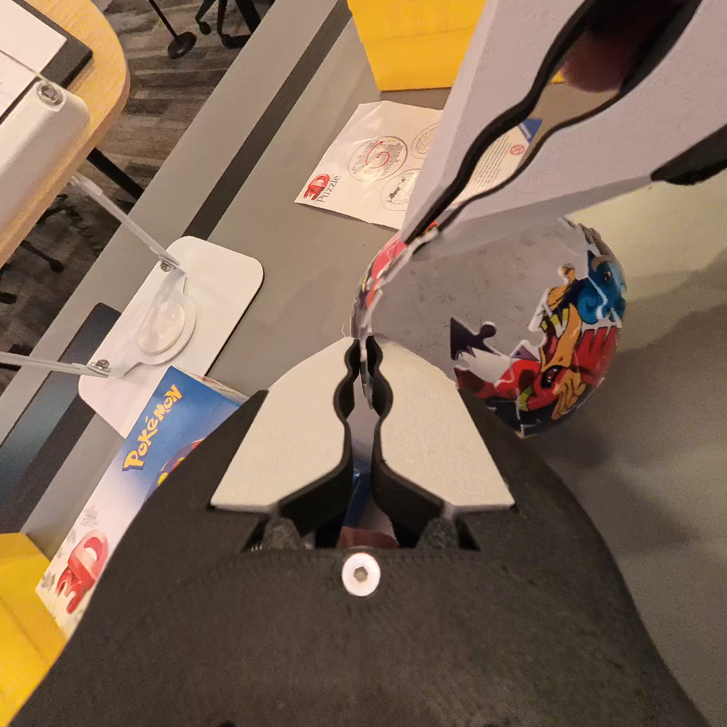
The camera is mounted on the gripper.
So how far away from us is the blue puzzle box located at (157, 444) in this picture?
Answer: Roughly 237 mm
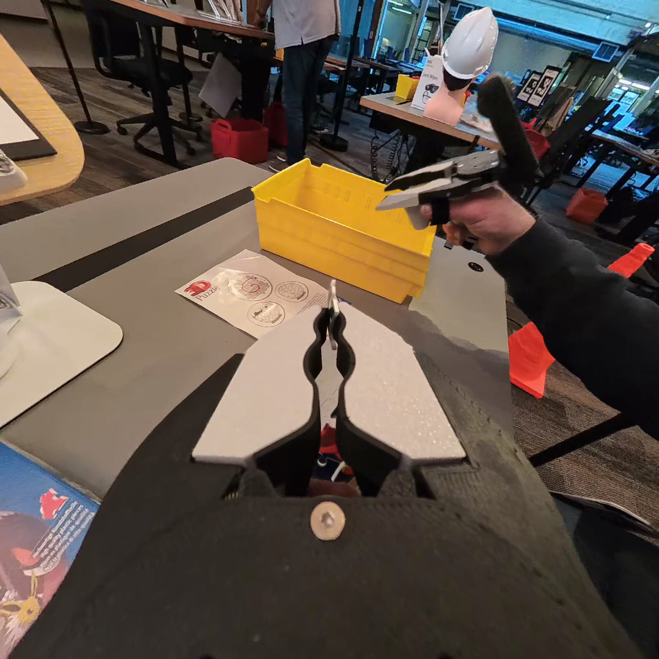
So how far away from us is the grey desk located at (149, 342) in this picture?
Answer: Roughly 323 mm
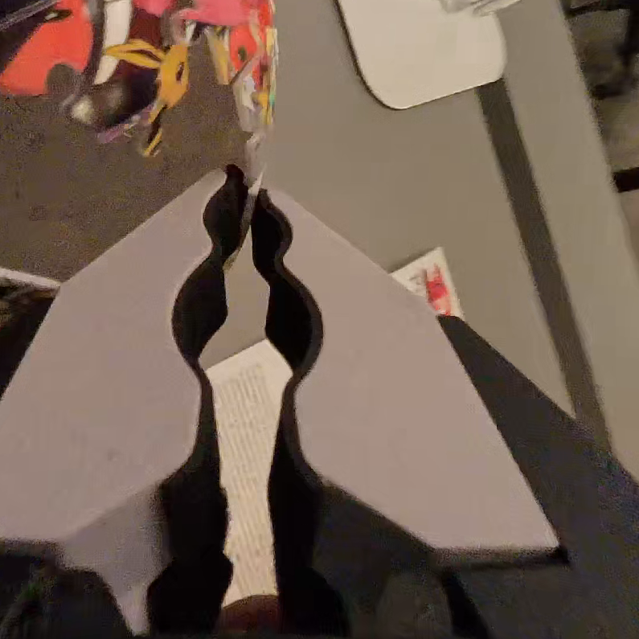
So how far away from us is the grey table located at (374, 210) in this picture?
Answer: Roughly 341 mm
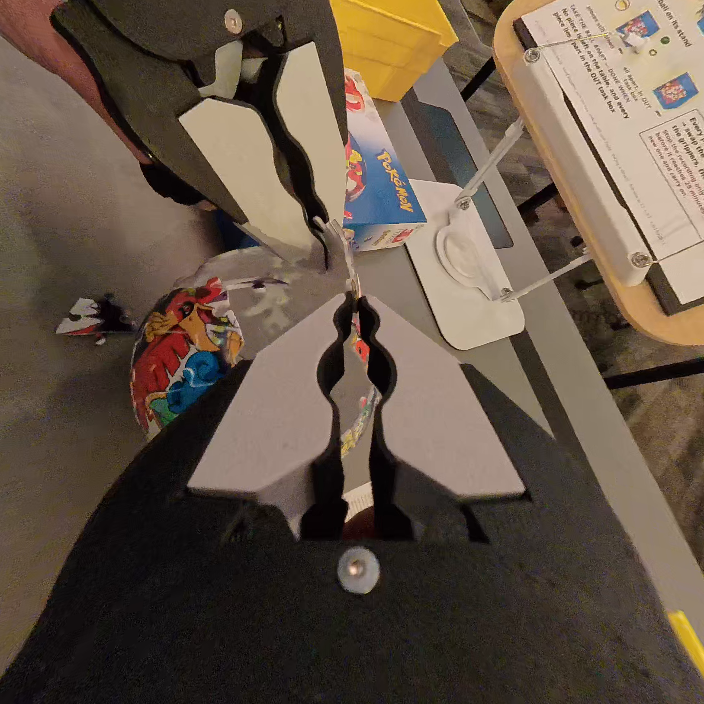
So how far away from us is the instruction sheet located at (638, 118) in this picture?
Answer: Roughly 268 mm
